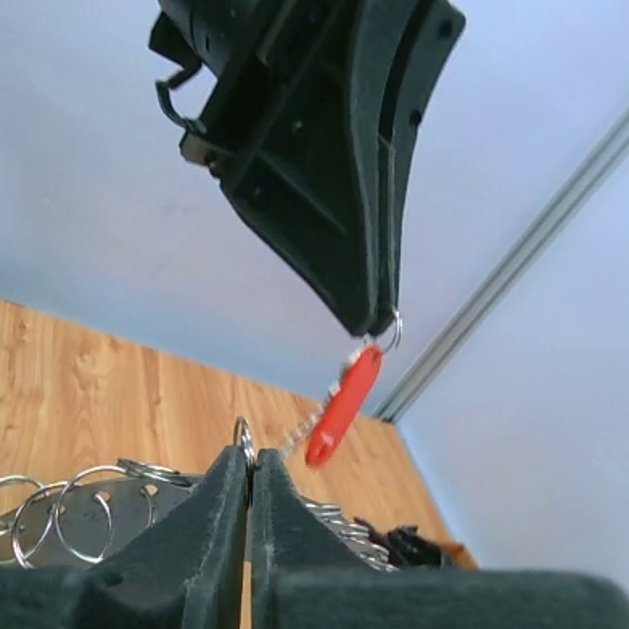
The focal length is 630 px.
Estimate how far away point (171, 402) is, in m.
0.80
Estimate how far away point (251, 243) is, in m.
0.87
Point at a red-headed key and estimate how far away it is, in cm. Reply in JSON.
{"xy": [341, 409], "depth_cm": 22.1}
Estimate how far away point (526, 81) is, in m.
0.80
